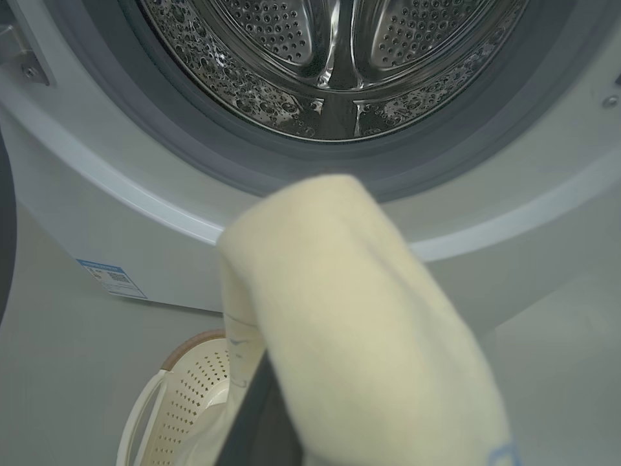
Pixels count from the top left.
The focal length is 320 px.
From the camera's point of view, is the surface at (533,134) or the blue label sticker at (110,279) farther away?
The blue label sticker at (110,279).

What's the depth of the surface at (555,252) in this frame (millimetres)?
283 mm.

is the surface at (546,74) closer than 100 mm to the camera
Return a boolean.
False

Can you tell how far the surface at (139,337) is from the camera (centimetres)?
51.2 cm.

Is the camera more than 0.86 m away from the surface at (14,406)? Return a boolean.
False

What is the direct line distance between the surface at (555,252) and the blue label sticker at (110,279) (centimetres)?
55.3 cm.

